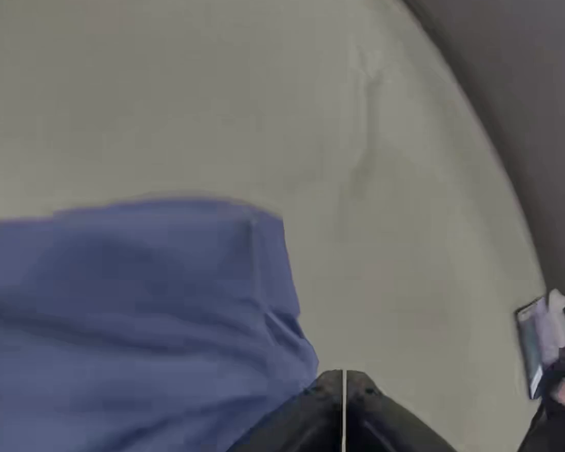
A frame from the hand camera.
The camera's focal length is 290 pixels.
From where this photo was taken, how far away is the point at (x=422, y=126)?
Roughly 15.2 in
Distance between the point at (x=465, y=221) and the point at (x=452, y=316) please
Roughly 6.2 in
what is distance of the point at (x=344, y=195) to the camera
Roughly 9.5 in
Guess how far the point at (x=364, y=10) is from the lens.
Roughly 19.9 in
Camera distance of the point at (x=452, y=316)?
Roughly 10.0 in
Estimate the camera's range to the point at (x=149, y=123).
Roughly 7.2 in
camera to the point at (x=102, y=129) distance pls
Roughly 6.5 in
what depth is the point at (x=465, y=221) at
Roughly 13.6 in
